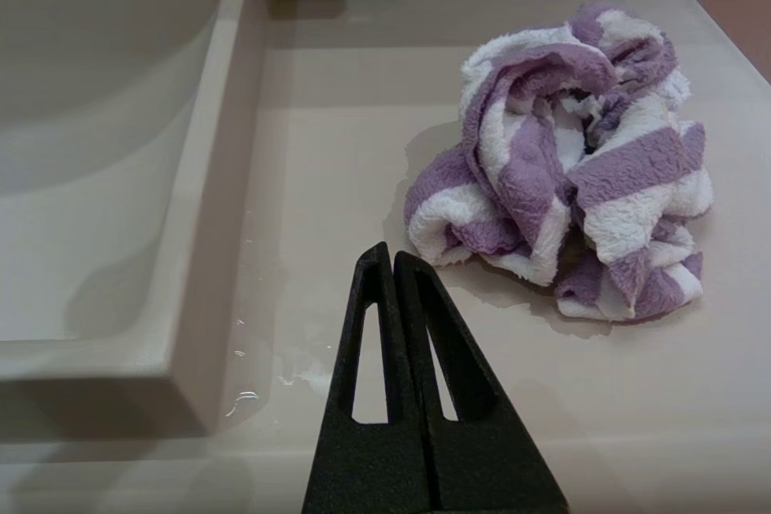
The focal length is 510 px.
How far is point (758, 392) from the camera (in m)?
0.219
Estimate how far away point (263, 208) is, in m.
0.294
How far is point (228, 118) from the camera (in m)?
0.280
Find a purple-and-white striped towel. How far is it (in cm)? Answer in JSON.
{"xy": [565, 83], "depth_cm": 23.4}
